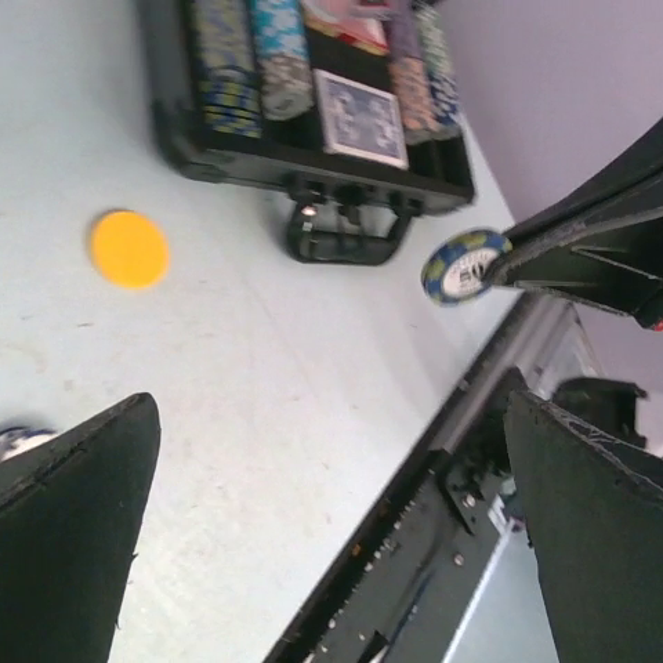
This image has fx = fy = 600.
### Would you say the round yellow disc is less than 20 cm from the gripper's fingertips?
No

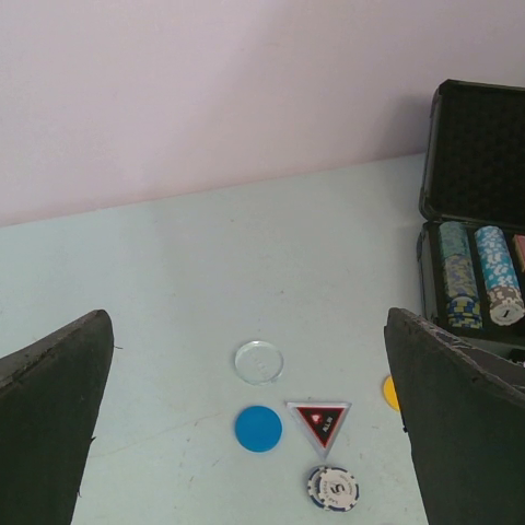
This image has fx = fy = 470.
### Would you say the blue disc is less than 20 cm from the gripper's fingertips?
No

